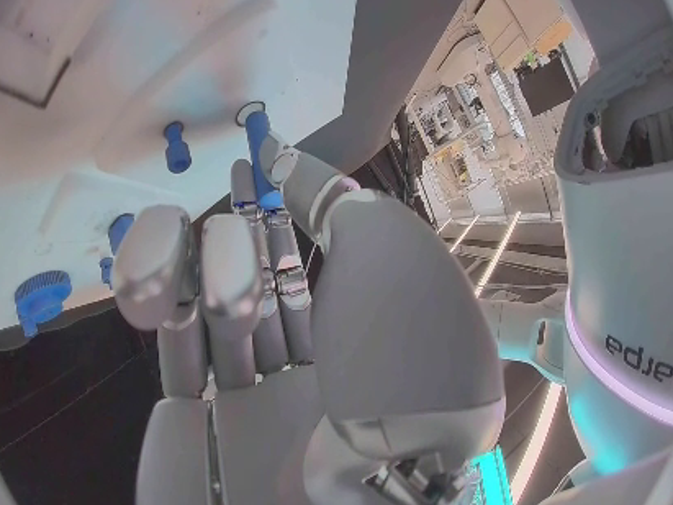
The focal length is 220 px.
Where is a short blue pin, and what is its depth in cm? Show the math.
Position in the image: (177, 146)
Endpoints: (175, 121), (179, 172)
Span in pixels = sqrt((179 - 175)^2 + (172 - 121)^2) = 51 px
Real span ≈ 2.3 cm
Distance = focal length * real span / span in pixels = 220 * 2.3 / 51 = 9.9 cm
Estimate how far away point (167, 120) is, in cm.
9.2
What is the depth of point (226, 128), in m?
0.133
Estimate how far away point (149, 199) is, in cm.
13.2
